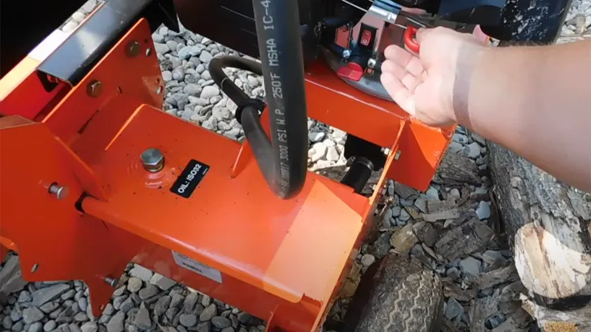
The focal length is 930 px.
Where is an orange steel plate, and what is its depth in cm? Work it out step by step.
Pixel: (230, 210)
Edge pixels: (103, 159), (348, 258)
Apparent size = sqrt((348 - 103)^2 + (258 - 159)^2) = 264 px
Physical size: about 29.2 cm
Depth = focal length * physical size / apparent size = 930 * 29.2 / 264 = 102.9 cm
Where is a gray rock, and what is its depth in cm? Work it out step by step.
Pixel: (48, 293)
Edge pixels: (32, 301), (69, 285)
Apparent size = sqrt((69 - 32)^2 + (301 - 285)^2) = 40 px
Physical size: about 5.5 cm
Depth = focal length * physical size / apparent size = 930 * 5.5 / 40 = 127.9 cm
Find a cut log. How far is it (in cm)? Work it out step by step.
Pixel: (545, 236)
Edge pixels: (499, 145), (582, 330)
Apparent size = sqrt((582 - 499)^2 + (330 - 145)^2) = 203 px
Physical size: about 26.5 cm
Depth = focal length * physical size / apparent size = 930 * 26.5 / 203 = 121.4 cm
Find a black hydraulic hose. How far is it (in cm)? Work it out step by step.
Pixel: (227, 81)
Edge pixels: (222, 56), (241, 122)
Apparent size = sqrt((241 - 222)^2 + (122 - 56)^2) = 69 px
Physical size: about 8.6 cm
Depth = focal length * physical size / apparent size = 930 * 8.6 / 69 = 115.9 cm
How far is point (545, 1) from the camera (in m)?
0.985
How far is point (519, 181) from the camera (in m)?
1.284
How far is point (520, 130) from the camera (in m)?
0.874
